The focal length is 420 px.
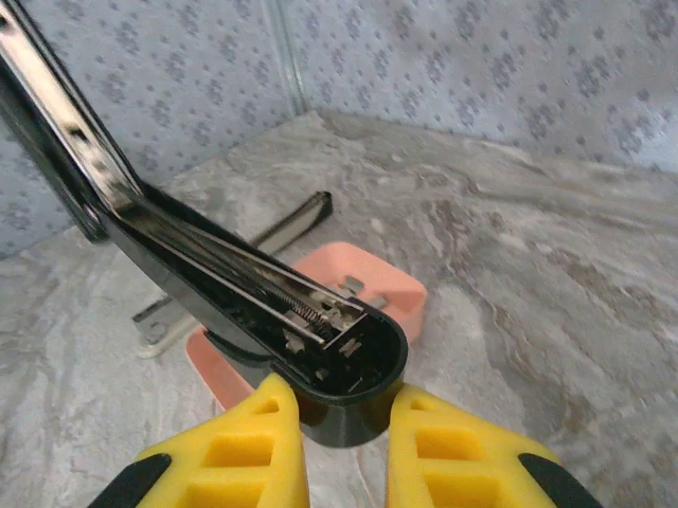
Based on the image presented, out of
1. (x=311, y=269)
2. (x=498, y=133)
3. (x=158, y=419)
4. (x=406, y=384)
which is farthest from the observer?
(x=498, y=133)

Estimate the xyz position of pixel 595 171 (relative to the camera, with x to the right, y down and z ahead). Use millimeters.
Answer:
(315, -102, 505)

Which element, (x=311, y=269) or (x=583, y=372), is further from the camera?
(x=311, y=269)

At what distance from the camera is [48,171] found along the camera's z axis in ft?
0.57

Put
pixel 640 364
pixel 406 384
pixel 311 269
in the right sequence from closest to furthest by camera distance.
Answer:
pixel 406 384, pixel 640 364, pixel 311 269

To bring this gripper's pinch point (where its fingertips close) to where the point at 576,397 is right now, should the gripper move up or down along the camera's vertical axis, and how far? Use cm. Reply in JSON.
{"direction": "down", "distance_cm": 6.6}

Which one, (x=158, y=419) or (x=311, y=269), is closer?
(x=158, y=419)

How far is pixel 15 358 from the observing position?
1.444 feet

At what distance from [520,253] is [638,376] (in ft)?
0.51

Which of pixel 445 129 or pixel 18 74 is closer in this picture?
pixel 18 74

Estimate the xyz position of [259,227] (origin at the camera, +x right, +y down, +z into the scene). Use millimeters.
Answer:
(-110, -37, 558)

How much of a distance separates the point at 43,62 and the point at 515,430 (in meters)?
0.33

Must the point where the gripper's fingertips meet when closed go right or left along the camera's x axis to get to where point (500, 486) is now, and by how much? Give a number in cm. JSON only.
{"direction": "right", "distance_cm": 2.1}

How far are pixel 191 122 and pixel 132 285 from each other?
1.406ft

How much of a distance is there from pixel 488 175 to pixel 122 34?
63.5 cm

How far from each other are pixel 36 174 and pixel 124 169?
0.65m

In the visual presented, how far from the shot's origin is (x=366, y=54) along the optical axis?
0.74 metres

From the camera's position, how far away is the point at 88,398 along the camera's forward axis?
1.233ft

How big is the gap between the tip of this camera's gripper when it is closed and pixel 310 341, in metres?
0.02

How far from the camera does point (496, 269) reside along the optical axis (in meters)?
0.41

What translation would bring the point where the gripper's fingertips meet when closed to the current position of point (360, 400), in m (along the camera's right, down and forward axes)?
(0.003, -0.006, -0.012)

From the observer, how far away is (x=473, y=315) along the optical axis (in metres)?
0.37

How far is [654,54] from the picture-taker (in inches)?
17.41

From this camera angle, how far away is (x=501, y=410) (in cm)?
29.3

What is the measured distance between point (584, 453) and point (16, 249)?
834mm

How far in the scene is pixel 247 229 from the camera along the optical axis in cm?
55.9

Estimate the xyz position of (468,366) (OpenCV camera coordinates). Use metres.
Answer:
(0.102, 0.089, 0.327)
